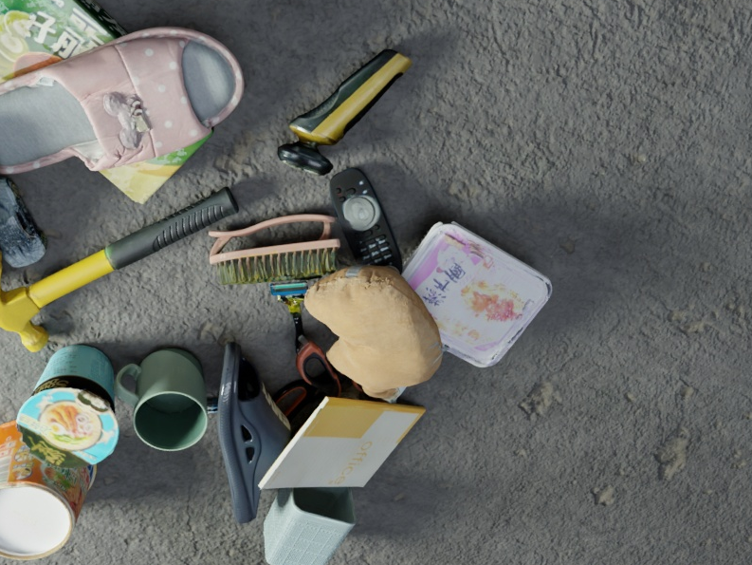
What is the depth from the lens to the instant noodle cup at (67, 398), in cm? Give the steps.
Edges: (69, 345), (69, 467)
Actual span across the view ~ 14.1 cm
Apparent span = 467 - 345 = 122 px
Focal length ~ 870 px
Distance from the camera = focal length * actual span / apparent span = 870 * 14.1 / 122 = 100.5 cm
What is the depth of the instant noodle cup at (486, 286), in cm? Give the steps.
Edges: (410, 257), (523, 332)
Actual span across the view ~ 15.9 cm
Apparent span = sqrt((523 - 410)**2 + (332 - 257)**2) = 136 px
Distance from the camera = focal length * actual span / apparent span = 870 * 15.9 / 136 = 101.7 cm
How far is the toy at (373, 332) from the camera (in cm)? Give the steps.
Edges: (340, 269), (396, 392)
Actual span across the view ~ 15.2 cm
Apparent span = sqrt((396 - 340)**2 + (392 - 269)**2) = 135 px
Distance from the camera = focal length * actual span / apparent span = 870 * 15.2 / 135 = 98.0 cm
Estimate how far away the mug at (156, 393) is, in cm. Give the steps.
Edges: (163, 348), (163, 451)
Actual span across the view ~ 12.0 cm
Apparent span = 451 - 348 = 103 px
Distance from the camera = focal length * actual span / apparent span = 870 * 12.0 / 103 = 101.4 cm
